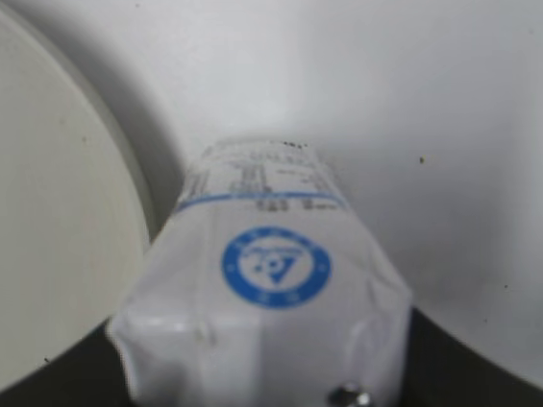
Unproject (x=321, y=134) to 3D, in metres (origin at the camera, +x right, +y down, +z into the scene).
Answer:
(0.019, -0.026, 0.175)

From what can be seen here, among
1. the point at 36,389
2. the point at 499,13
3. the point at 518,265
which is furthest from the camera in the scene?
the point at 518,265

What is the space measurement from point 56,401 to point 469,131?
156 millimetres

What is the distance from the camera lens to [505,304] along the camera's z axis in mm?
190

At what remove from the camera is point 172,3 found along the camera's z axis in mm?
164

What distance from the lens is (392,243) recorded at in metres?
0.18

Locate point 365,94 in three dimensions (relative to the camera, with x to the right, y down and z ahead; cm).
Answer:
(3.4, -4.0, 17.0)

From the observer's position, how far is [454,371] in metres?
0.07

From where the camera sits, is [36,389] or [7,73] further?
[7,73]

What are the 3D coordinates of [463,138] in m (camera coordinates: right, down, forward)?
(0.070, -0.024, 0.172)

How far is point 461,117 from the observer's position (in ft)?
0.56

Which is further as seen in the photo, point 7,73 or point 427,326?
point 7,73

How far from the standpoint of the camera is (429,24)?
0.16 m

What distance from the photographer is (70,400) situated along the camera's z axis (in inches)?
2.45

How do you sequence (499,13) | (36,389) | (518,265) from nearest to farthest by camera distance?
(36,389) < (499,13) < (518,265)

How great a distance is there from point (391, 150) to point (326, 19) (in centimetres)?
5.3

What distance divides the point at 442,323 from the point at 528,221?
52mm

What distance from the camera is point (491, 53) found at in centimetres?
16.1

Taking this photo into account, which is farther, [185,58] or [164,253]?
[185,58]

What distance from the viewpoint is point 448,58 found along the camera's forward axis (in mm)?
163

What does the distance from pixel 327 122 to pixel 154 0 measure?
0.07 m

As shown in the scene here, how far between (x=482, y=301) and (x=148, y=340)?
15.9 cm

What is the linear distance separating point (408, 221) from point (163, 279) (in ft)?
0.41
